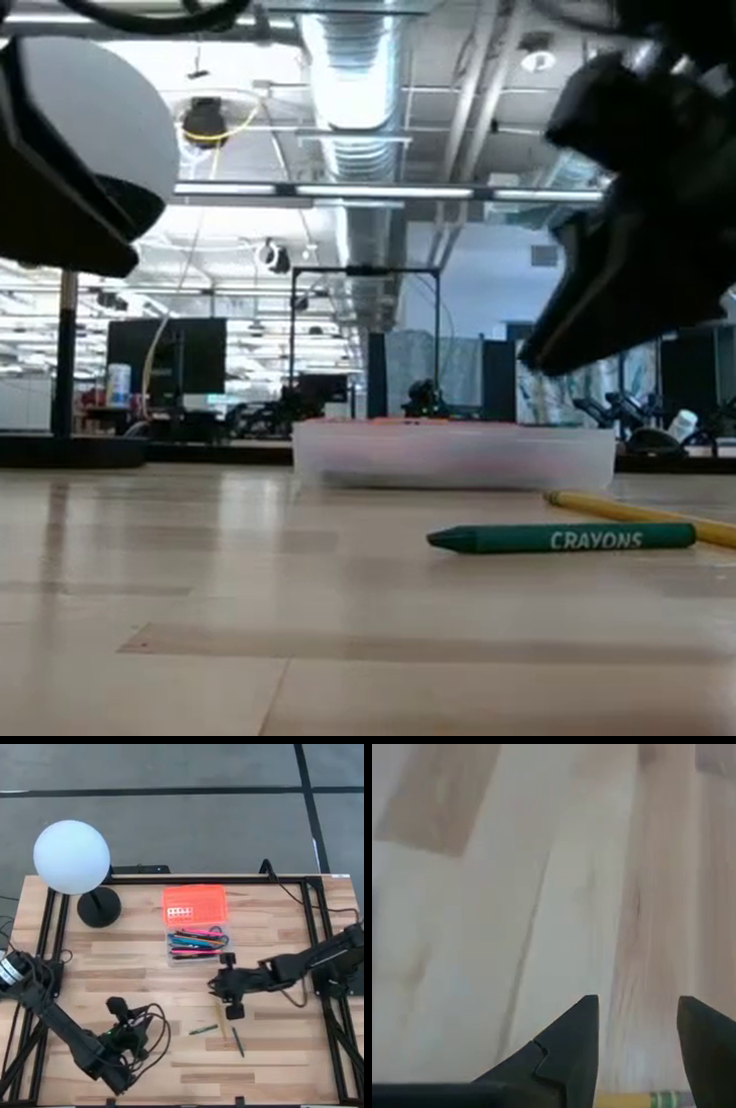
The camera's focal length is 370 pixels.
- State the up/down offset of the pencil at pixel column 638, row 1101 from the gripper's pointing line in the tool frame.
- down 6.3 centimetres
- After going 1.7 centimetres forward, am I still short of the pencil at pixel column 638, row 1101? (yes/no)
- yes
